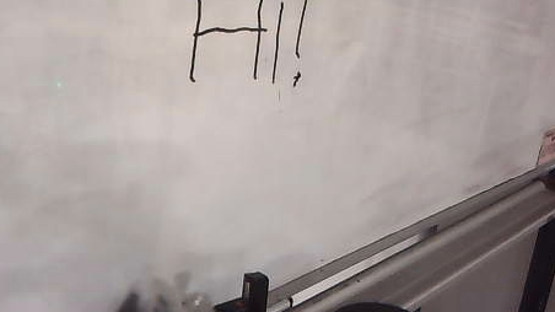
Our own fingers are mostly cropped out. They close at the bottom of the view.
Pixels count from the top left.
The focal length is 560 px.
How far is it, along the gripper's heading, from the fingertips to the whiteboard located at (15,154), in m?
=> 0.225
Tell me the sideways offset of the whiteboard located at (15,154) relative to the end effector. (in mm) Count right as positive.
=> -108
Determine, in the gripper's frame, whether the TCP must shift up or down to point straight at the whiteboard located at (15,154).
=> down
